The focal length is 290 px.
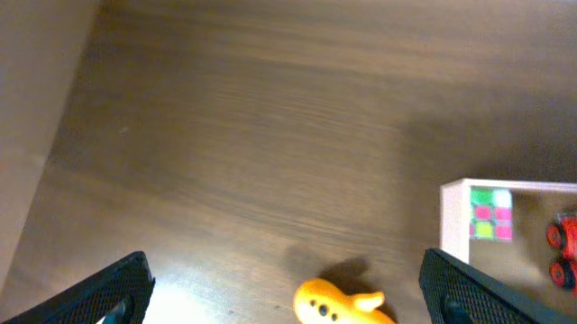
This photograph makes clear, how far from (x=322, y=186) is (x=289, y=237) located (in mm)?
91

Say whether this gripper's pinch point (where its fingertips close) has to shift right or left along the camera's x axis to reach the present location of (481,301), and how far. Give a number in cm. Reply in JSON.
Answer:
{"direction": "right", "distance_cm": 4.6}

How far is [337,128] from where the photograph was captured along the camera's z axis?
456mm

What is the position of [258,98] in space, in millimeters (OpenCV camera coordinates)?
(-53, -110, 499)

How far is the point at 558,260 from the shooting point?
1.154 feet

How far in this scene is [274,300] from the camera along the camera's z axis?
43.5 centimetres

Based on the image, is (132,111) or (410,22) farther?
(132,111)

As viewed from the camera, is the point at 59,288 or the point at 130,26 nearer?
the point at 59,288

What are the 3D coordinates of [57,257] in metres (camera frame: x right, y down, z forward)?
(-0.440, 0.180, 0.549)

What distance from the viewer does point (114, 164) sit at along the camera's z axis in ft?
1.81

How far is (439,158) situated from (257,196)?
27.6 centimetres

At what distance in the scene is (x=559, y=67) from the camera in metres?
0.39

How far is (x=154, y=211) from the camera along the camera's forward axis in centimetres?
51.2

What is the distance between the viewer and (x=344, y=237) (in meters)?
0.43

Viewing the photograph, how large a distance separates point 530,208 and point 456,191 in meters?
0.12

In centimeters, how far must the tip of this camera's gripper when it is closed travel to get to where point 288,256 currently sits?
36.2

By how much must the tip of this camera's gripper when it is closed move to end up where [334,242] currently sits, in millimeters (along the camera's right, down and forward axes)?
(66, 83, 333)

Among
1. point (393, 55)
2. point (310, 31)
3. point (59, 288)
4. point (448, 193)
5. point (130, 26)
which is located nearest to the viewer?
point (448, 193)

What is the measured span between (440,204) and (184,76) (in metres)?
0.48

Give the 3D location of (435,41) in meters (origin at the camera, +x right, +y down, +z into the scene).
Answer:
(0.221, -0.184, 0.441)

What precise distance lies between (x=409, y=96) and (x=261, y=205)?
28.2 cm

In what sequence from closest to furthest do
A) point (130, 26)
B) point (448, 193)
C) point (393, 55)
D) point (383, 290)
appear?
point (448, 193) < point (383, 290) < point (393, 55) < point (130, 26)

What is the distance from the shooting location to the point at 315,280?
392 mm

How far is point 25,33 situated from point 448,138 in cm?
74.0

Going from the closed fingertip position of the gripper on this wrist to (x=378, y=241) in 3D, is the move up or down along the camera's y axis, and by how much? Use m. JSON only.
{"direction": "down", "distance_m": 0.078}

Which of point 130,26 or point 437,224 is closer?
point 437,224

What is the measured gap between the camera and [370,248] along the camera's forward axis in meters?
0.41
